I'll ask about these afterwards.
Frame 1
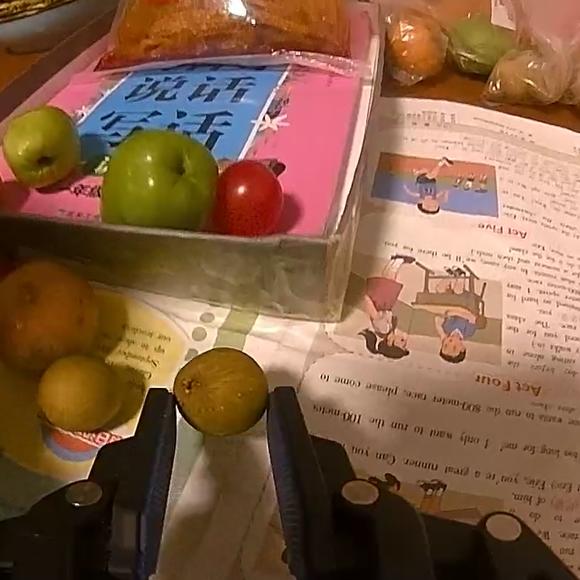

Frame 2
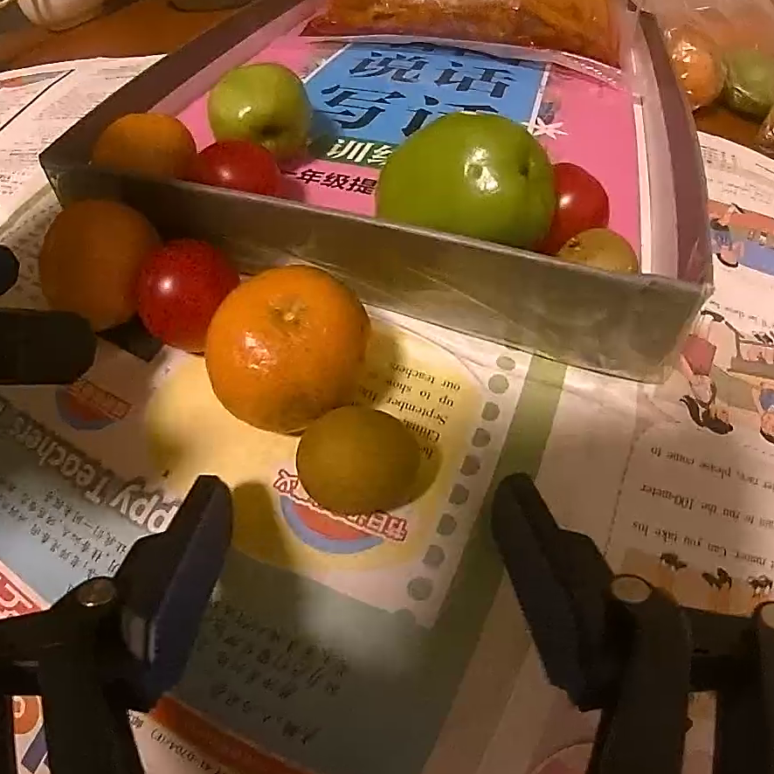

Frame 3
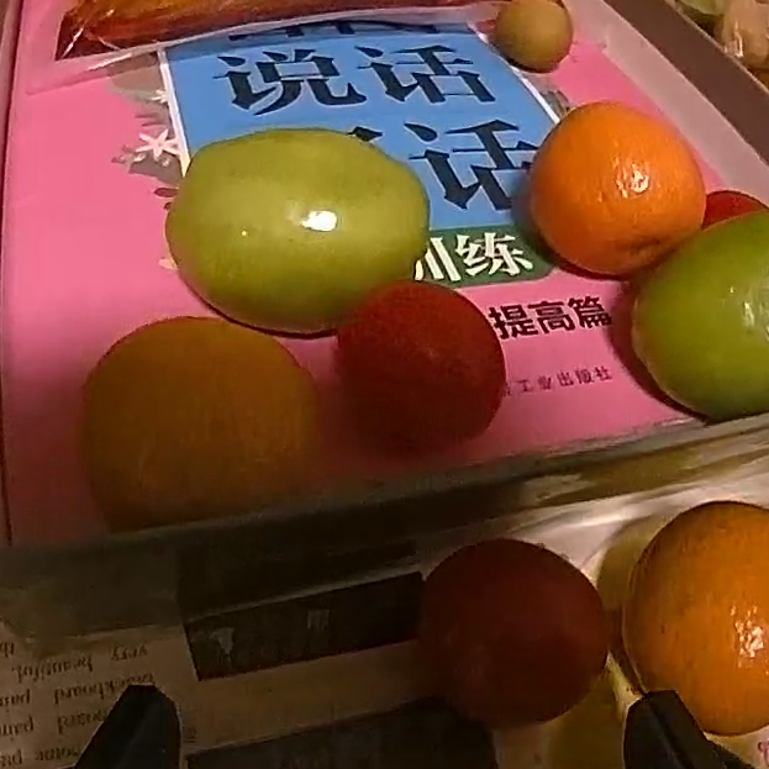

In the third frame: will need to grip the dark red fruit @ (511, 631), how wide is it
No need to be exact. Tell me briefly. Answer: Just about 31 mm.
